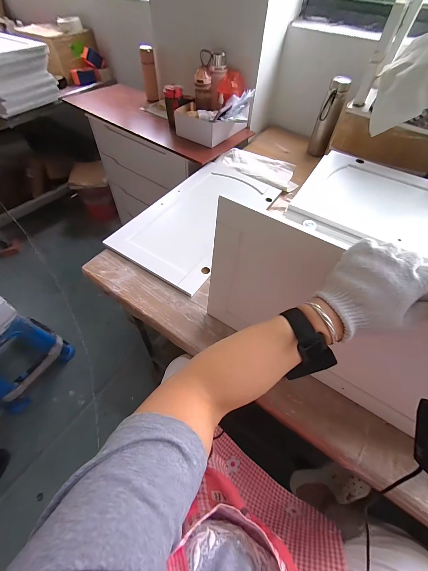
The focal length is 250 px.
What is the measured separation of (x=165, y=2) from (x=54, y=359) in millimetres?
1722

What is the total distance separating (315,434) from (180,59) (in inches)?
64.86

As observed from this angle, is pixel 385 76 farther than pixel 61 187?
No

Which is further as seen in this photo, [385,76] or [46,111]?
[46,111]

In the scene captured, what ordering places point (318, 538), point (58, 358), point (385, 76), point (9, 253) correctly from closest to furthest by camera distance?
1. point (318, 538)
2. point (385, 76)
3. point (58, 358)
4. point (9, 253)

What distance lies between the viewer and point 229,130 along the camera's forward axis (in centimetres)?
107.0

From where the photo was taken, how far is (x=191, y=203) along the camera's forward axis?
0.865 m

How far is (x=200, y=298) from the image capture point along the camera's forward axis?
0.667 meters

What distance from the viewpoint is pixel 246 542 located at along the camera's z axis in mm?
250

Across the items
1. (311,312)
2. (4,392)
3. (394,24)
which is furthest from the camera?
(4,392)

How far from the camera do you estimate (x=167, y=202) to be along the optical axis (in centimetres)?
87.0

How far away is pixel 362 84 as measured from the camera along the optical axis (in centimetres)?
79.7

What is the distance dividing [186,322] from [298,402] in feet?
1.019

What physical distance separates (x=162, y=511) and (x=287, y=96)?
1.527m

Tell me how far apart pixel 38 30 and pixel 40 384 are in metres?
2.199

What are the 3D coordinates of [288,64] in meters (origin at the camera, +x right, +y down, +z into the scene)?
(0.333, -0.990, 1.108)

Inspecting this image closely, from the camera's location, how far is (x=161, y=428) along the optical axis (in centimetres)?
22.7

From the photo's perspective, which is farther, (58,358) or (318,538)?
(58,358)

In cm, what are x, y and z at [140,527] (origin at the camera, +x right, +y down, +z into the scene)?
(-4.9, 16.1, 16.5)

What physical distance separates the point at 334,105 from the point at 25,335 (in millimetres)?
1596

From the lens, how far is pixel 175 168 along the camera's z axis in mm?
1149

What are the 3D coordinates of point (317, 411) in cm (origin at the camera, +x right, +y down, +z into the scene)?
(21.4, 25.9, 51.1)

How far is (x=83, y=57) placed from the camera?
5.039 ft
